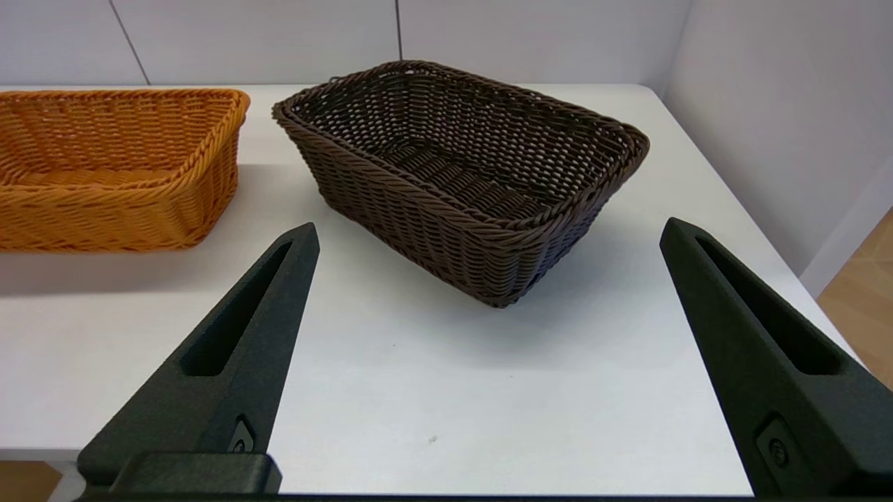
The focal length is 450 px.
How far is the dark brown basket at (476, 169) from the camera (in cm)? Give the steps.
Actual size: about 21.0 cm
Edge pixels: (387, 244), (491, 81)
Size in pixels = sqrt((491 - 387)^2 + (244 - 81)^2) = 193 px
Depth = focal length * actual size / size in pixels = 450 * 21.0 / 193 = 49.0 cm
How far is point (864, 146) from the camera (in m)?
0.387
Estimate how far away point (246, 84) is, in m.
0.774
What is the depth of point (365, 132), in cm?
54.2
